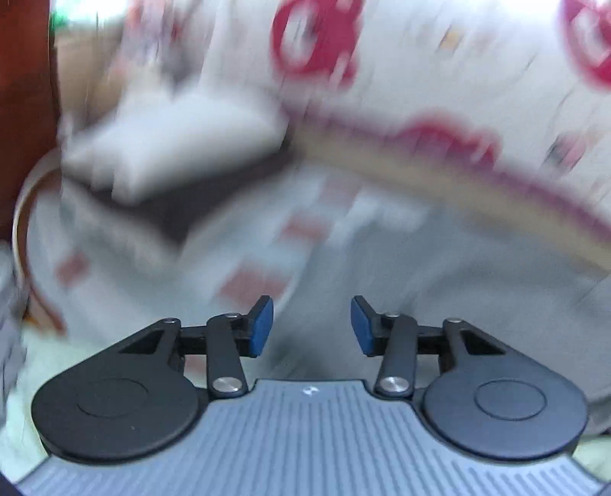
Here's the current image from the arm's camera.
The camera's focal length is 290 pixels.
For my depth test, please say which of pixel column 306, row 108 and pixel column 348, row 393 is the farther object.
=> pixel column 306, row 108
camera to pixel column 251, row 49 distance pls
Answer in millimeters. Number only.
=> 481
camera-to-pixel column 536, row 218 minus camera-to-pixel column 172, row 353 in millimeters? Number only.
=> 327
